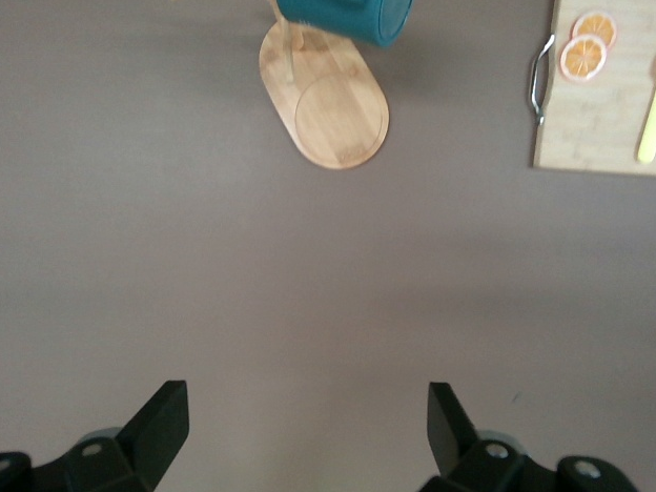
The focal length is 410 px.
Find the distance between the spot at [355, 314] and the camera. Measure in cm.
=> 61.0
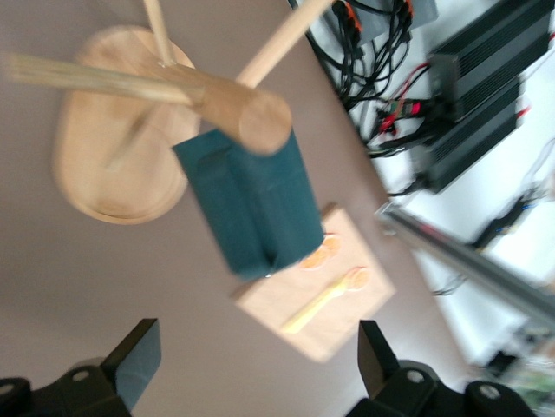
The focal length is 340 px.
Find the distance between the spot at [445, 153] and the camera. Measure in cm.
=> 59.9
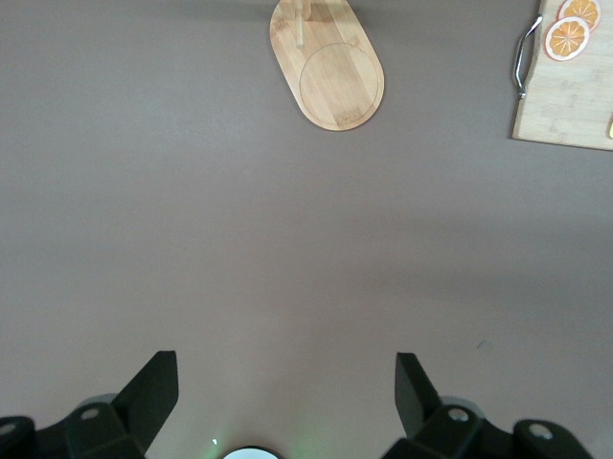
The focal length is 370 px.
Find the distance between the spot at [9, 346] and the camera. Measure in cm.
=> 67.5
